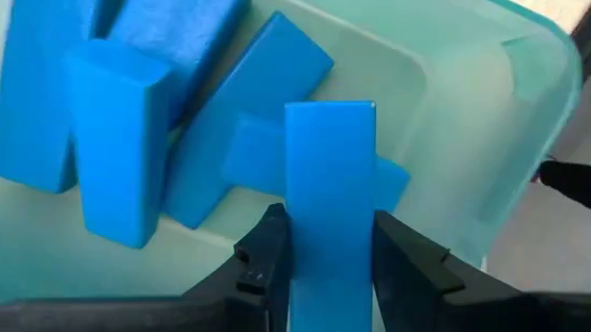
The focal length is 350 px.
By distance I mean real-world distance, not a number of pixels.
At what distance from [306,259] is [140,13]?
0.096m

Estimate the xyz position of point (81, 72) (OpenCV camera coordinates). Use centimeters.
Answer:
(-6.5, -2.8, 10.4)

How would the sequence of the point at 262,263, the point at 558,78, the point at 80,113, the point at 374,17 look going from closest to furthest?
the point at 262,263
the point at 558,78
the point at 80,113
the point at 374,17

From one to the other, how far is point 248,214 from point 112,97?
8.0cm

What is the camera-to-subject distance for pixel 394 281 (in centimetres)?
7.8

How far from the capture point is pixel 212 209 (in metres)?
0.143

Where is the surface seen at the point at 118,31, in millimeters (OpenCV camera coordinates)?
(-60, -45, 116)

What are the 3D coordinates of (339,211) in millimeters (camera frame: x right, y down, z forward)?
(11, 12, 90)

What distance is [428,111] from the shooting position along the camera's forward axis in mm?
154

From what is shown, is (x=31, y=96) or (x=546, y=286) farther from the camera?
(x=546, y=286)

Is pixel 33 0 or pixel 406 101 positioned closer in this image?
pixel 33 0

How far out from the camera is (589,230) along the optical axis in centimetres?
114.0

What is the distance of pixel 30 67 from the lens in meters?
0.126

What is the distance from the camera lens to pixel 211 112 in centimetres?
13.1

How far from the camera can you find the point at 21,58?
4.90 inches

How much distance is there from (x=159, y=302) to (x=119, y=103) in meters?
0.089

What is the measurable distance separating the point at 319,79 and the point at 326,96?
0.70 inches

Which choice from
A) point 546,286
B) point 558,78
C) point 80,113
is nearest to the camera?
point 558,78

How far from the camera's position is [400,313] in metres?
0.076

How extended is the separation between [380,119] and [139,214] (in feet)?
0.351

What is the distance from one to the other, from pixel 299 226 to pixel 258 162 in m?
0.045

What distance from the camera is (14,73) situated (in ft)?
0.413
